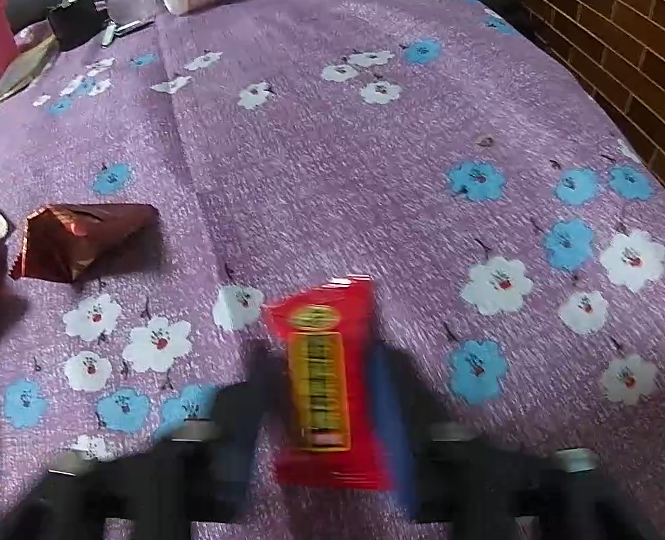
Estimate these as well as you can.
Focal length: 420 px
From this vantage point, how far off is the point at (284, 422)?
=> 4.3 inches
For this image, determine the depth of the point at (220, 534).
=> 4.0 inches
Determine the distance from the point at (220, 534) to the red packet at (327, 379).
=> 2.3 inches
Compared with the point at (174, 201), is the red packet at (327, 379) closer to the camera? Answer yes or no.
=> yes
How far from the point at (284, 422) is the point at (131, 430)?
=> 2.2 inches
Give the depth of the point at (407, 190) relative to the camera.
=> 6.5 inches
between the point at (131, 430) and the point at (252, 232) which is further from camera
=> the point at (252, 232)
